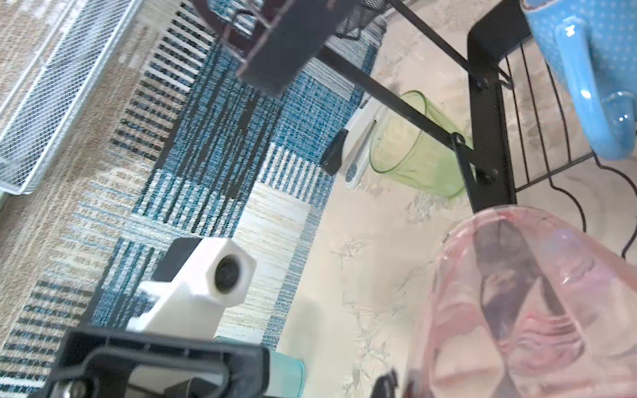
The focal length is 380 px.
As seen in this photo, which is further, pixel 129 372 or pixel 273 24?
pixel 129 372

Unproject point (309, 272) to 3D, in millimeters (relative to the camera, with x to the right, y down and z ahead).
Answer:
(-8, 107, 625)

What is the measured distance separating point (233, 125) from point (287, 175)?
0.121 meters

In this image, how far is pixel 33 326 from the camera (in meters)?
0.591

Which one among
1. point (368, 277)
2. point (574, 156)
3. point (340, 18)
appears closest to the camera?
point (340, 18)

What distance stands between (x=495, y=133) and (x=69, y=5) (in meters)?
0.593

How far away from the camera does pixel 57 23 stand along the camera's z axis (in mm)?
591

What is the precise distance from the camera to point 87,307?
0.613 meters

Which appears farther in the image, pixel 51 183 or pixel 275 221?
pixel 275 221

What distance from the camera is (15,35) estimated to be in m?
0.575

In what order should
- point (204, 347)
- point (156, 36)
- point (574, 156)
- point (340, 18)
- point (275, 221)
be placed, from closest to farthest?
point (340, 18), point (204, 347), point (574, 156), point (156, 36), point (275, 221)

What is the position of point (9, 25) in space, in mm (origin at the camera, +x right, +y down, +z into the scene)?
(-377, -206, 572)

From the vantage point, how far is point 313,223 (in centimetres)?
74.9

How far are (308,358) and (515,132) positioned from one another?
384 mm

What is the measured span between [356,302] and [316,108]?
0.389 metres

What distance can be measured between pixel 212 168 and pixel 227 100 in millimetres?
109

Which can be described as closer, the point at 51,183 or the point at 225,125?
the point at 51,183

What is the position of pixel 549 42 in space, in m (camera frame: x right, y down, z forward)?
(0.139, -0.088, 0.204)

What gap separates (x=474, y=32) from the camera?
1.141 feet

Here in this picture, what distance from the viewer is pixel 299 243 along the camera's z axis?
0.739 metres

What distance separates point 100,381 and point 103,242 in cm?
50.7

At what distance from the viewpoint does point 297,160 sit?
732 millimetres

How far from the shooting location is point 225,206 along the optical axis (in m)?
0.683
